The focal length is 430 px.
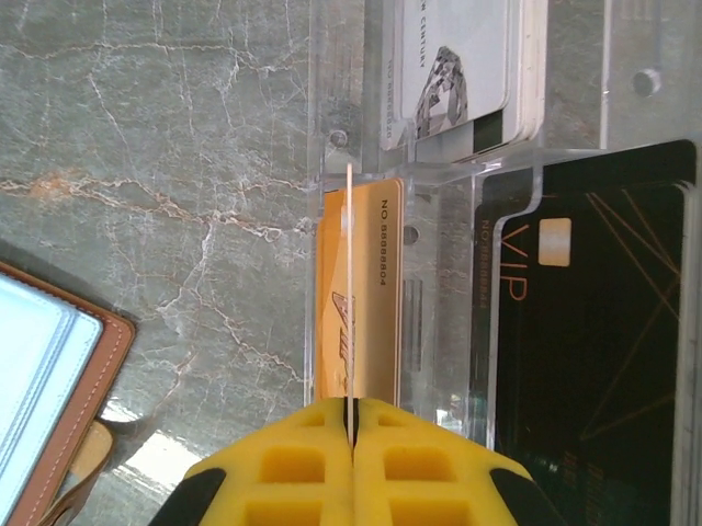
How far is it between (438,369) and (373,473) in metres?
0.111

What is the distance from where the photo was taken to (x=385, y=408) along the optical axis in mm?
84

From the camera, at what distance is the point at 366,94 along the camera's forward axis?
16.3 centimetres

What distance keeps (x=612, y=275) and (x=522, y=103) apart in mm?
40

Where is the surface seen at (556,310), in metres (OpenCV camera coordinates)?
(0.046, 0.012, 0.097)

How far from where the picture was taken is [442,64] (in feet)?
0.362

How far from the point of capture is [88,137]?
0.162 metres

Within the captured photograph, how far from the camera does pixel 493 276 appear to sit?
11.4cm

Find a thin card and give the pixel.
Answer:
(349, 252)

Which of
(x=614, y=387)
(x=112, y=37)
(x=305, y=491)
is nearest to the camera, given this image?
(x=305, y=491)

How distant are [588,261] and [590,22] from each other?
0.133 m

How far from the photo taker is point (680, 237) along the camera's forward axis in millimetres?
74

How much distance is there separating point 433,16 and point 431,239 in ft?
0.253

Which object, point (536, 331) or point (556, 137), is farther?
point (556, 137)

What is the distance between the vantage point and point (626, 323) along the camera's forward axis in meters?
0.082

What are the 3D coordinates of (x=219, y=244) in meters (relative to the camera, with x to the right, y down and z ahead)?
(-0.052, -0.006, 0.166)

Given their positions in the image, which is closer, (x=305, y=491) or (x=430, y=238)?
(x=305, y=491)

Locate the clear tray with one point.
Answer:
(439,318)

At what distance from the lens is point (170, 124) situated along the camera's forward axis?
0.163 metres
